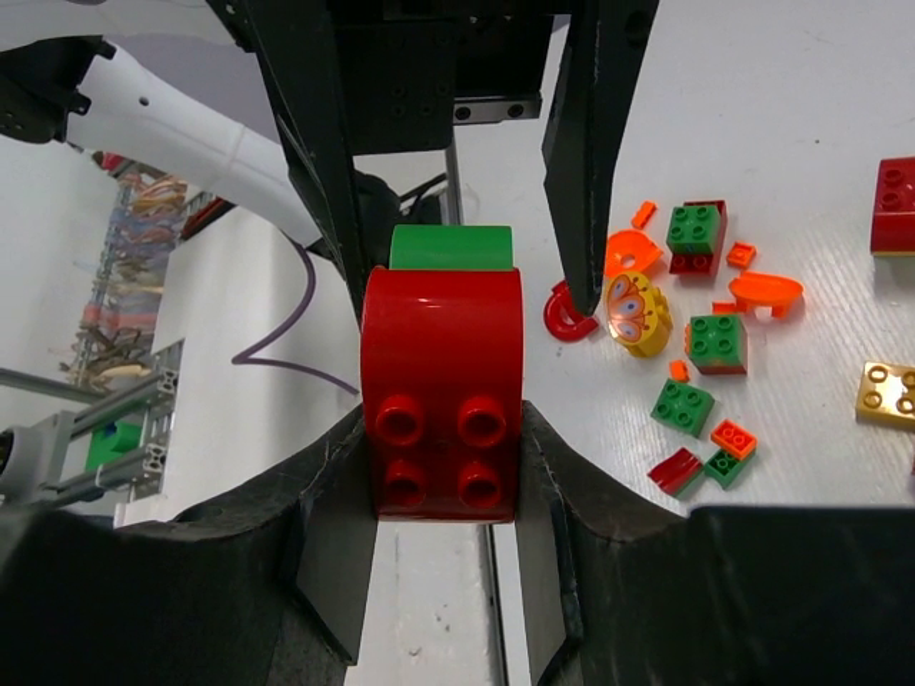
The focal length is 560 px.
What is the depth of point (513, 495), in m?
0.118
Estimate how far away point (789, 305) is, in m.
0.391
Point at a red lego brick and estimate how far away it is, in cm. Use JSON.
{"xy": [443, 332], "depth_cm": 10.9}
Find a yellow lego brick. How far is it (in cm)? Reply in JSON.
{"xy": [884, 400], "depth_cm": 33.2}
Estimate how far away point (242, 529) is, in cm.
6.4
